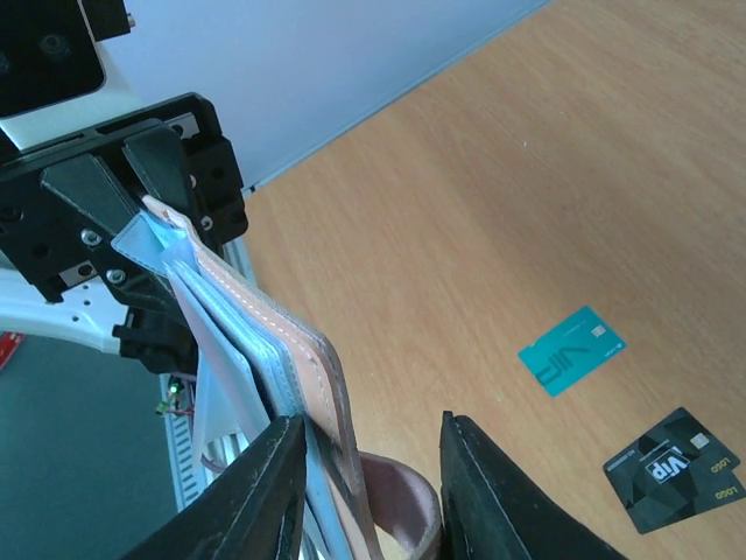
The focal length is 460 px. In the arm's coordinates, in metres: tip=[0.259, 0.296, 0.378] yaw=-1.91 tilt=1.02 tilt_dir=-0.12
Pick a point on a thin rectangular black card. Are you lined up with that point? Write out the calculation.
Thin rectangular black card: pixel (674, 475)
Going straight down, the gripper lands at: (392, 450)
Offset right in the picture ~ 0.127 m
Offset up in the picture ~ 0.030 m (measured in the arm's xy plane; from this camera angle, the point appears below the landing spot)
Picture right, in the arm's axes = (cos(yaw), sin(yaw)) = (cos(-1.91), sin(-1.91)) = (-0.333, -0.943)
Picture up, in the arm's axes = (-sin(yaw), cos(yaw)) = (0.943, -0.333)
Move = offset right * picture right + offset up * picture up = 0.127 * (-0.333, -0.943) + 0.030 * (0.943, -0.333) = (-0.014, -0.130) m
Goal = tip + move = (0.259, 0.296) + (-0.014, -0.130) = (0.245, 0.166) m
Distance to move = sqrt((-0.014)**2 + (-0.130)**2) = 0.131 m
Lined up (within 0.02 m)? 0.131 >= 0.02, so no
